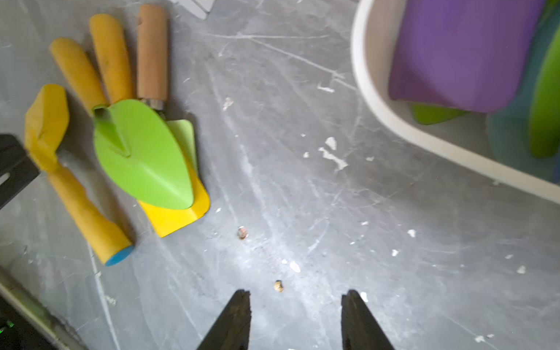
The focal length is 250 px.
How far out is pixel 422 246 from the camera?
0.168 m

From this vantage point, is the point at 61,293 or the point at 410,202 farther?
the point at 61,293

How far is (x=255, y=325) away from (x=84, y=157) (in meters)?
0.240

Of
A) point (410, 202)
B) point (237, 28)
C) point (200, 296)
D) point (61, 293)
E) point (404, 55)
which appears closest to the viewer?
point (404, 55)

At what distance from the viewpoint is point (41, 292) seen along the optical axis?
302 millimetres

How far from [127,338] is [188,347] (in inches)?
2.87

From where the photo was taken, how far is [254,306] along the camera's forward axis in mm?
212

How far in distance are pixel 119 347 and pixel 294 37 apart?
32.4 centimetres

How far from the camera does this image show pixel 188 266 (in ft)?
0.764

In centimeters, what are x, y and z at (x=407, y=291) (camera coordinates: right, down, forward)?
(9.0, 7.6, 17.2)

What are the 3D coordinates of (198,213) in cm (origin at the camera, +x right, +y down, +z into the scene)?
(-7.0, 3.1, 21.9)

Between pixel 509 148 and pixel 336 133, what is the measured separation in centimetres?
10.1

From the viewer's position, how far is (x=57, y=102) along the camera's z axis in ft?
0.873

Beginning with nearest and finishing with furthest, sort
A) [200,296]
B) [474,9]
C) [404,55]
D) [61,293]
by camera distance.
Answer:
[474,9] → [404,55] → [200,296] → [61,293]

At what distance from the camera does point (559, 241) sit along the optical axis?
14.3 cm

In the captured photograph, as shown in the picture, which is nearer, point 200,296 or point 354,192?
point 354,192

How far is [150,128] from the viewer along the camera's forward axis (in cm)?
20.7

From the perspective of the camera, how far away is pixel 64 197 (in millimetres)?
241

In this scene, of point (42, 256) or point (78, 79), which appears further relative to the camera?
point (42, 256)

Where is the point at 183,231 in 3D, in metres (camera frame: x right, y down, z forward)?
(-0.088, 0.048, 0.234)

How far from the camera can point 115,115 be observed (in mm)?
211

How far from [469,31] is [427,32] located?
0.021m

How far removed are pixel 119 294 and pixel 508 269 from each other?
330mm
